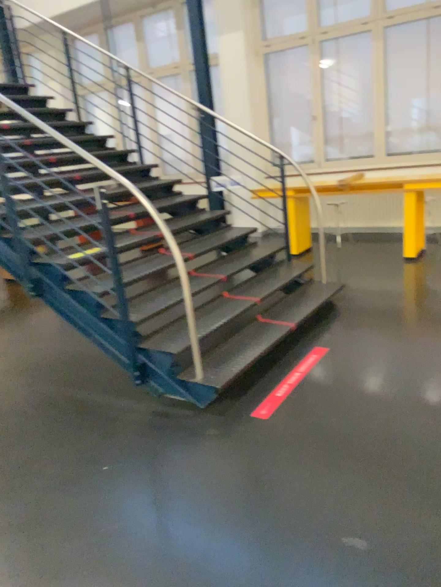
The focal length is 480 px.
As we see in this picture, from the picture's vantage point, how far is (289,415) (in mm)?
2723

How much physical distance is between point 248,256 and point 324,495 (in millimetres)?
2677

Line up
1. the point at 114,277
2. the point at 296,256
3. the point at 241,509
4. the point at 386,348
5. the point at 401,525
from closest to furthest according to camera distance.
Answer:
1. the point at 401,525
2. the point at 241,509
3. the point at 114,277
4. the point at 386,348
5. the point at 296,256

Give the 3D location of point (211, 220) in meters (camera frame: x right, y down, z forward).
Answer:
(-0.08, -0.65, 4.67)

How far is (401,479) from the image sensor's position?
7.03 ft

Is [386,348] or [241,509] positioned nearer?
[241,509]

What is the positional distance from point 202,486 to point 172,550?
0.38 metres

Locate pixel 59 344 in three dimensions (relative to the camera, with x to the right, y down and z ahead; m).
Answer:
(-1.41, 0.50, 4.27)

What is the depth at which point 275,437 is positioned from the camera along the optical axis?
253 cm

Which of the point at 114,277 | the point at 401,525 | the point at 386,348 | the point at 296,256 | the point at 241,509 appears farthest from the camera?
the point at 296,256

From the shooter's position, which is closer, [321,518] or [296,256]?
[321,518]

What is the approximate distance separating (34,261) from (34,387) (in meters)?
0.91

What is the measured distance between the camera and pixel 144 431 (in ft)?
9.00

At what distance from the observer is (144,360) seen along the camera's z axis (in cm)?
307

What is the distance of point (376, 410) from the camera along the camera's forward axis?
2672 mm

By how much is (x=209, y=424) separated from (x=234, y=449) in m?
0.29

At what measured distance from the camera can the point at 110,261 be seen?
116 inches

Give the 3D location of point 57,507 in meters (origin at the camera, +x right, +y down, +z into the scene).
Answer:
(-0.75, 1.01, 2.22)

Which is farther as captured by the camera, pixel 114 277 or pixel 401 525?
pixel 114 277

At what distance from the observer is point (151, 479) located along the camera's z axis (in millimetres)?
2328

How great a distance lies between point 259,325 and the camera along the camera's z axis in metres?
3.60

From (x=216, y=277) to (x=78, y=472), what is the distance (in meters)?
1.95

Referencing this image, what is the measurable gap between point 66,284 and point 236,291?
4.44ft
